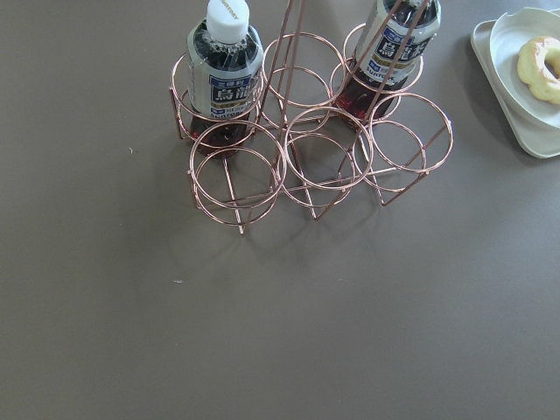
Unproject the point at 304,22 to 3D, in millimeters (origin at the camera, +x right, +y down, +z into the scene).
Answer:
(34, -263, 564)

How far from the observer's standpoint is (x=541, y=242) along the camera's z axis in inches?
20.38

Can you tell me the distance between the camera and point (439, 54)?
0.58 m

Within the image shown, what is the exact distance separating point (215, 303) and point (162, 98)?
0.842ft

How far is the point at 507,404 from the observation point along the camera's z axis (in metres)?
0.45

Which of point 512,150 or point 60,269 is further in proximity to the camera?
point 512,150

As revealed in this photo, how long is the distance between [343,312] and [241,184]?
189 millimetres

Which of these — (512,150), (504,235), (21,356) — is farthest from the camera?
(512,150)

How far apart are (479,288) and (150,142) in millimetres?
431

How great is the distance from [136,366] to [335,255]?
0.24 meters

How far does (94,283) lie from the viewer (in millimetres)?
429

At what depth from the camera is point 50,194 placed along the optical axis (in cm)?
44.8

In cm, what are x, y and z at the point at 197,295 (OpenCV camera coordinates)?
(-9.0, 9.0, 44.1)

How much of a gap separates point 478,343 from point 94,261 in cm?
43.9

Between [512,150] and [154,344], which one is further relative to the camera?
[512,150]

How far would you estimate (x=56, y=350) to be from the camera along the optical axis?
1.333 ft

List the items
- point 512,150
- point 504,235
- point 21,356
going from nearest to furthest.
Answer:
point 21,356 → point 504,235 → point 512,150

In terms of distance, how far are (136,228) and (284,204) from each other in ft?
0.56

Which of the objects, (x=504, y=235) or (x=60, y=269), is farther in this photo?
(x=504, y=235)

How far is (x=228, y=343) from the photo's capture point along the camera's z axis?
432 mm

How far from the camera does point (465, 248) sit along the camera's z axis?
0.50 metres

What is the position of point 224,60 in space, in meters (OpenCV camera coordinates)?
(-0.044, -0.118, 0.317)

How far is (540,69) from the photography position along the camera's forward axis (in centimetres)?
54.7
